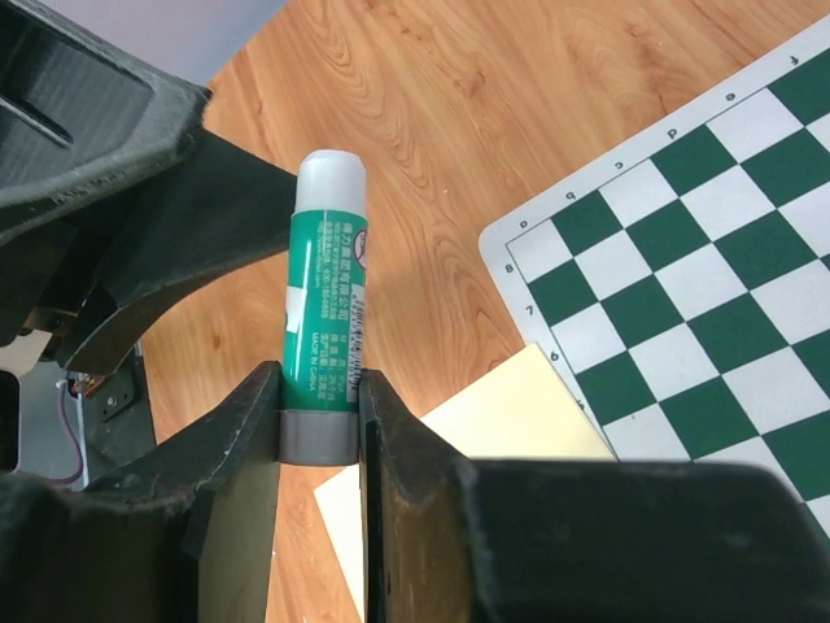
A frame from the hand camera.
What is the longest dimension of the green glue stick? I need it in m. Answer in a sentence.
I make the green glue stick about 0.075m.
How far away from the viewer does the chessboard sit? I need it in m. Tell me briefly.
Maybe 0.346m.
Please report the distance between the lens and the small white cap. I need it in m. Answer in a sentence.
Its depth is about 0.135m.
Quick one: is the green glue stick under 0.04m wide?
Yes.
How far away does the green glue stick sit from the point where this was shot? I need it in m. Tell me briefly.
0.132m from the camera.
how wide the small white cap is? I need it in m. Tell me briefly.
Around 0.017m, I'd say.
